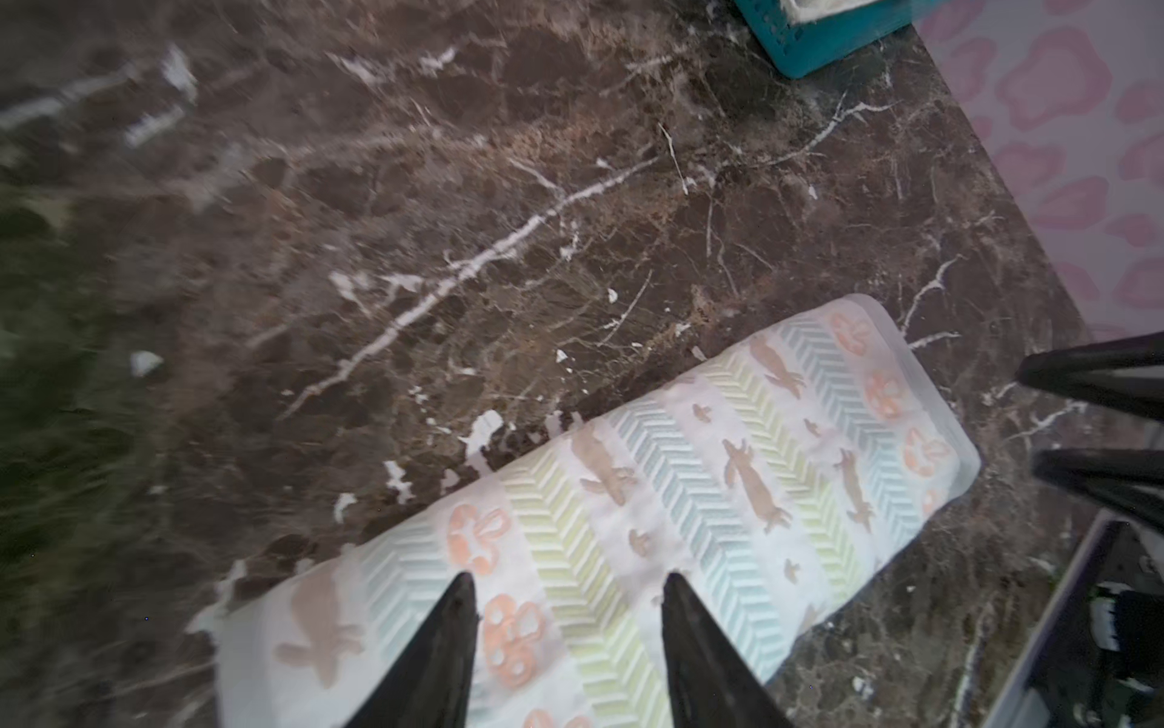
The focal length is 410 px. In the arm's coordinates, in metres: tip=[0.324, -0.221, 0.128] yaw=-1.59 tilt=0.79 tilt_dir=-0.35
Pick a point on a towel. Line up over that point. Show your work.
Towel: at (693, 480)
Spot straight below the gripper: (498, 547)
Gap right in the picture: about 0.092 m
Gap up in the picture: about 0.025 m
Picture right, in the arm's axes = (cos(yaw), sin(yaw)) = (cos(-1.59), sin(-1.59)) = (-0.019, -1.000)
Picture up, in the arm's axes = (-sin(yaw), cos(yaw)) = (1.000, -0.019)
Move = gap right * picture right + gap up * picture up = 0.092 * (-0.019, -1.000) + 0.025 * (1.000, -0.019) = (0.023, -0.092) m
New position = tip + move = (0.324, -0.221) + (0.023, -0.092) = (0.347, -0.313) m
Length of the move = sqrt(0.023^2 + (-0.092)^2) = 0.095 m
Lined up to begin with (within 0.02 m)? 0.095 >= 0.02, so no
